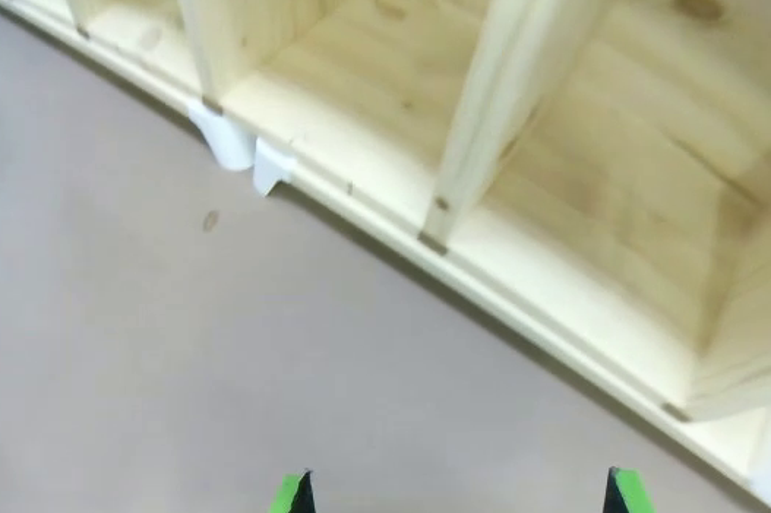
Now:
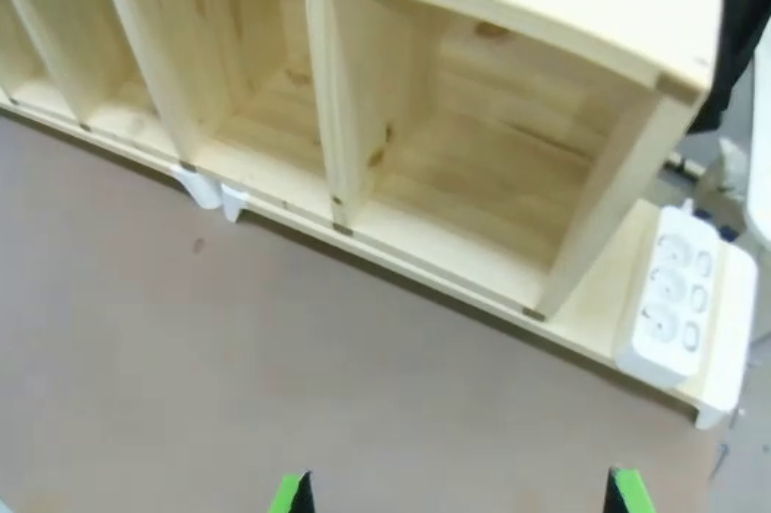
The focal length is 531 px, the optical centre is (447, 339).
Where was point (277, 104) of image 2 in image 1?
[354, 39]
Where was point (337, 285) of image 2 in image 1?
[403, 314]
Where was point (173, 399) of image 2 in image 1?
[150, 444]
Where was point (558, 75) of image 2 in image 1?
[764, 93]
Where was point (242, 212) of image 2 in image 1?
[279, 185]
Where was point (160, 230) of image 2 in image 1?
[160, 188]
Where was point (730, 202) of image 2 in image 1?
out of view
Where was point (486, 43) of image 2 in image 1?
[681, 22]
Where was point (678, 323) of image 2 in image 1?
out of view
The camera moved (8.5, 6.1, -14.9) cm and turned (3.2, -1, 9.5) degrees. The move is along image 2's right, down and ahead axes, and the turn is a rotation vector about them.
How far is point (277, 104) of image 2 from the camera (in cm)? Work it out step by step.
Match in image 1: (354, 39)
Lens distortion: too large to triangulate
Estimated depth: about 51.0 cm
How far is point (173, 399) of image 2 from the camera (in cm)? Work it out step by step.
Match in image 1: (150, 444)
Lens distortion: too large to triangulate
Estimated depth: about 45.9 cm
